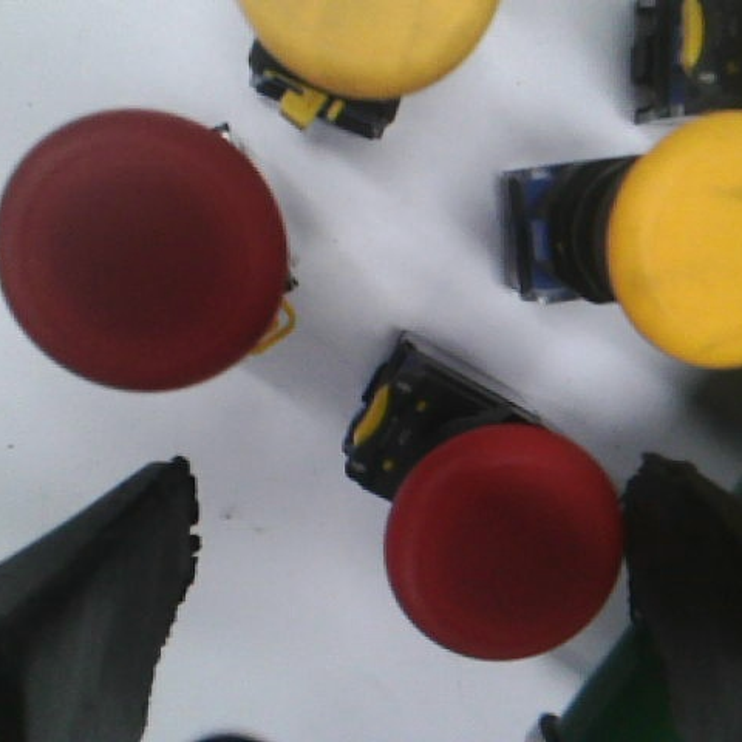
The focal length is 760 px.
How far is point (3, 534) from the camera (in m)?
0.182
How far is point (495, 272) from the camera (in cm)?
18.9
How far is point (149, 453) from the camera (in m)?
0.184
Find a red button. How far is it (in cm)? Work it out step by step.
Pixel: (142, 266)
Opposite edges: (140, 112), (140, 388)
Apparent span = 388 - 112 = 276 px
Actual span: about 3.8 cm
Distance = focal length * actual span / apparent span = 760 * 3.8 / 276 = 10.5 cm
